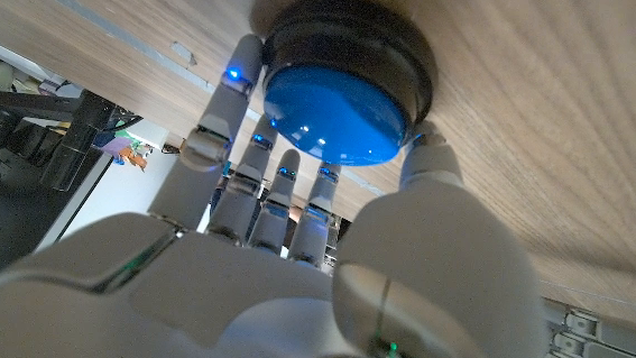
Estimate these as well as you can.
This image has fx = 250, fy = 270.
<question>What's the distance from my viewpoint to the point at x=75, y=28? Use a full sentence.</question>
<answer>In camera coordinates, the point at x=75, y=28 has a depth of 19.6 cm.</answer>
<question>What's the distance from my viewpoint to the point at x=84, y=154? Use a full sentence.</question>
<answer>In camera coordinates, the point at x=84, y=154 has a depth of 40.5 cm.</answer>
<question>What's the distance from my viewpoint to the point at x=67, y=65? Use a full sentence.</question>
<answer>In camera coordinates, the point at x=67, y=65 has a depth of 28.5 cm.</answer>
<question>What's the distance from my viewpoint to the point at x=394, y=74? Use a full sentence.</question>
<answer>In camera coordinates, the point at x=394, y=74 has a depth of 9.6 cm.</answer>
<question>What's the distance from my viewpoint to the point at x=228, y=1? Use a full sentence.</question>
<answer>In camera coordinates, the point at x=228, y=1 has a depth of 11.8 cm.</answer>
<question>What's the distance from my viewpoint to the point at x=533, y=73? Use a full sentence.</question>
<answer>In camera coordinates, the point at x=533, y=73 has a depth of 9.9 cm.</answer>
